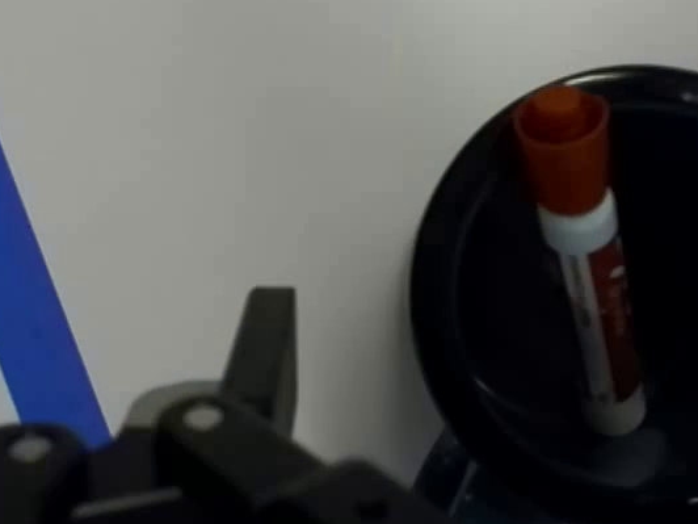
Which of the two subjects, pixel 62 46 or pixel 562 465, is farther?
pixel 62 46

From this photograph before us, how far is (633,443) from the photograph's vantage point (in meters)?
0.259

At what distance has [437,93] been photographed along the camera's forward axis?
30.3 cm

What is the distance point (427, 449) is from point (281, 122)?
11.2 centimetres

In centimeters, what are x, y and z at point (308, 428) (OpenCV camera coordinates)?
(-1.2, 5.1, 30.0)

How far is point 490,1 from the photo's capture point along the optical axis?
303 mm

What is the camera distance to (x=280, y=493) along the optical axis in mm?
96

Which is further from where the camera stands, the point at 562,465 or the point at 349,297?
the point at 349,297

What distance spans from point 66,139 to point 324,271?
0.298ft

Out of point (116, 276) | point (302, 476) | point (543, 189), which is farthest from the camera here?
point (116, 276)

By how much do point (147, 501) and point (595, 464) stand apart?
0.473 ft

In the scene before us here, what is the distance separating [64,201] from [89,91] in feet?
0.117

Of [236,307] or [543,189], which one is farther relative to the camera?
[236,307]

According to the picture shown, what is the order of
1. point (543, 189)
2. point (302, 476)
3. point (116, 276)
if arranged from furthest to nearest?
1. point (116, 276)
2. point (543, 189)
3. point (302, 476)

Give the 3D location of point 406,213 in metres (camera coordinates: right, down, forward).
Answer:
(0.018, -0.015, 0.302)

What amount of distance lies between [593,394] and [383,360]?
0.069 meters

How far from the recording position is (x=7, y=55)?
0.302m

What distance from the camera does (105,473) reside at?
0.377ft

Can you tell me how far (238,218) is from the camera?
30.2cm

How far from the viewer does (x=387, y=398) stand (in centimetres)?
30.1

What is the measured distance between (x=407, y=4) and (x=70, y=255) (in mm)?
132

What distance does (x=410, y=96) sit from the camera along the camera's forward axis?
30.3cm

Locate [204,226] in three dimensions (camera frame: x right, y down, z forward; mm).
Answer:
(-45, -11, 301)
